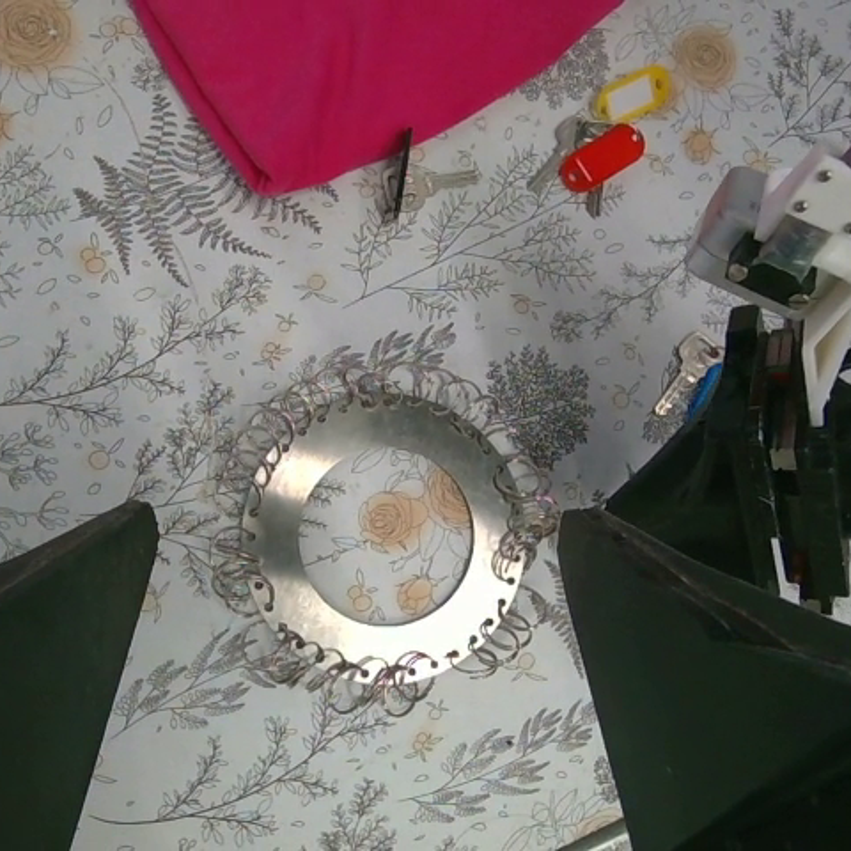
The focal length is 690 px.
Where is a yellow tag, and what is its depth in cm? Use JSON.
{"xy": [640, 93], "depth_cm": 37.6}
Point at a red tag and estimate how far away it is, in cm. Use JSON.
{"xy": [593, 163], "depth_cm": 36.6}
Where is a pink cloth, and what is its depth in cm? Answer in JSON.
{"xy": [305, 89], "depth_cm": 33.1}
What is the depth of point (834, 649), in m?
0.074
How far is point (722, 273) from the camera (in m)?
0.213
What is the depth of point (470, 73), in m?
0.357
